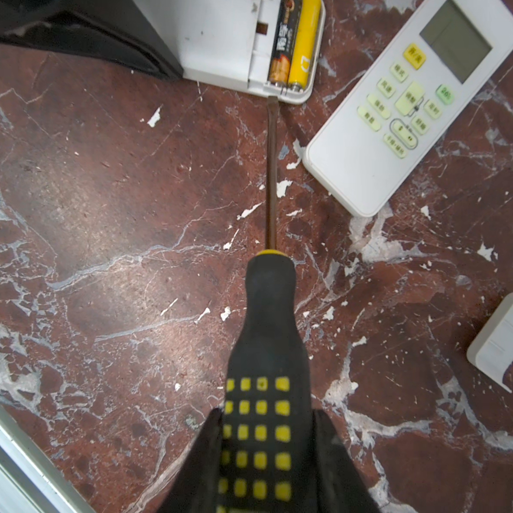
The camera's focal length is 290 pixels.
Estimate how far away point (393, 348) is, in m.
0.20
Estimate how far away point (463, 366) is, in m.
0.20
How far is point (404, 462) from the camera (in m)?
0.21
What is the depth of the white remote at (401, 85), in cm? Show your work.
Physical span ≈ 5.4 cm
Opposite edges: (374, 62), (449, 125)
Span in pixels = √((449 − 374)² + (125 − 62)²) = 98 px
Depth = focal length × physical span ÷ span in pixels = 290 × 5.4 ÷ 98 = 16.0 cm
